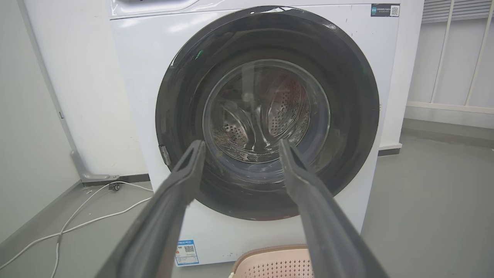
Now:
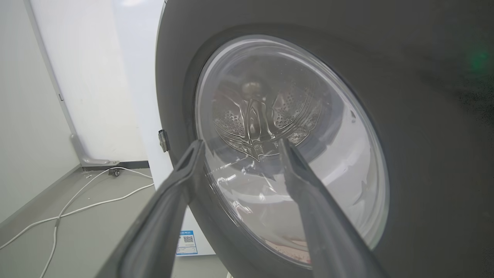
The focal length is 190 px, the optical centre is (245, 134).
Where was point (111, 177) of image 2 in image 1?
[111, 191]
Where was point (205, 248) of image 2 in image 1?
[206, 257]
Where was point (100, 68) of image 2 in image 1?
[99, 86]
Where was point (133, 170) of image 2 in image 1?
[133, 184]
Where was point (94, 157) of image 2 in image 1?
[94, 173]
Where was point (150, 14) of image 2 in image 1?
[146, 38]
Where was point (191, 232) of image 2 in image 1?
[192, 242]
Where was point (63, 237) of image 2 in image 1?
[65, 253]
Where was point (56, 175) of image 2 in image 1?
[57, 191]
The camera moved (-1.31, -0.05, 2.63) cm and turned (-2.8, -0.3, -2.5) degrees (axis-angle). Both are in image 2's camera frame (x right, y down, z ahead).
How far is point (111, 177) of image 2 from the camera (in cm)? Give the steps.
Same point in image 1: (111, 191)
Lens distortion: small
Corrected for the turn = (111, 191) rotated by (2.8, 0.3, 2.5) degrees = (112, 175)
Shift in y = 175 - 177 = -2 px, too small to triangulate
Depth ~ 106.9 cm
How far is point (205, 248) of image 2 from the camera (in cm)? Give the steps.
Same point in image 1: (206, 257)
Lens distortion: small
Corrected for the turn = (206, 257) rotated by (2.8, 0.3, 2.5) degrees = (203, 242)
Shift in y = 242 - 248 = -6 px, too small to triangulate
Depth ~ 58.8 cm
